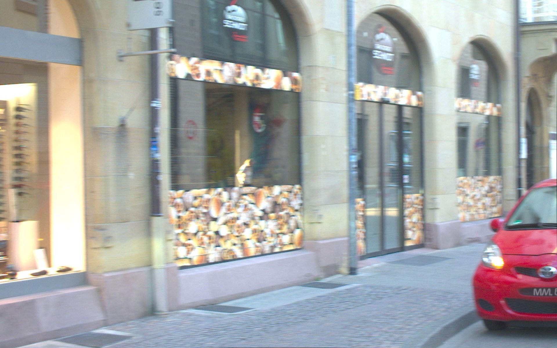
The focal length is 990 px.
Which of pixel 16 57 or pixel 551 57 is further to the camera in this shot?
pixel 551 57

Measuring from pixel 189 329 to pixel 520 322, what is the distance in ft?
9.78

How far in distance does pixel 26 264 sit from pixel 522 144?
502 inches

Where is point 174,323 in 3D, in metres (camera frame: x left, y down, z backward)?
(0.96, 1.43, -9.33)

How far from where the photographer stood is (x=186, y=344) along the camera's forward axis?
27.6 ft

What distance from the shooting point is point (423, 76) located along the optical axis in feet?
53.1

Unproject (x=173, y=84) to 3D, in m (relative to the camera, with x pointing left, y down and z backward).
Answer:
(1.01, -0.84, -9.75)

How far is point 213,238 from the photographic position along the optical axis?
421 inches

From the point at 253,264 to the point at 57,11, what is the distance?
3611mm

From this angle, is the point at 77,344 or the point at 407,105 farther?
the point at 407,105

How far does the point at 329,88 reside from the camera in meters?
12.6

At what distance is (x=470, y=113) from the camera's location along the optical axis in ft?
57.5

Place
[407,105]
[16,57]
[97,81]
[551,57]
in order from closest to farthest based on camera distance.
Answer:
[16,57] < [97,81] < [407,105] < [551,57]

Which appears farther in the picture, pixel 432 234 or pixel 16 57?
pixel 432 234

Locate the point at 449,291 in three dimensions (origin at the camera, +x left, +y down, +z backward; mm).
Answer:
(-2040, 1417, -11733)

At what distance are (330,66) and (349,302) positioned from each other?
10.9 feet

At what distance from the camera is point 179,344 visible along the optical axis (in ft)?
27.5

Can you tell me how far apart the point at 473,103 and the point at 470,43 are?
125 centimetres

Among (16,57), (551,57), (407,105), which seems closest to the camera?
(16,57)

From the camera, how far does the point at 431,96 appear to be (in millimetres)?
16056

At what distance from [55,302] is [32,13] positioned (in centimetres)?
297

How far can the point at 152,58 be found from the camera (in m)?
9.05

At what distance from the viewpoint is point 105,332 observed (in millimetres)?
8788
